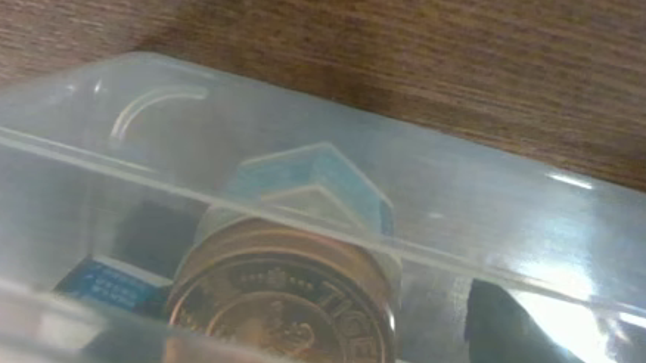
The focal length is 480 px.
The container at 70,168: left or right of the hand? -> Left.
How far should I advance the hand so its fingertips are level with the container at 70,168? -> About 5.0 cm.
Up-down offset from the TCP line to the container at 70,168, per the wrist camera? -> Up 0.6 cm.
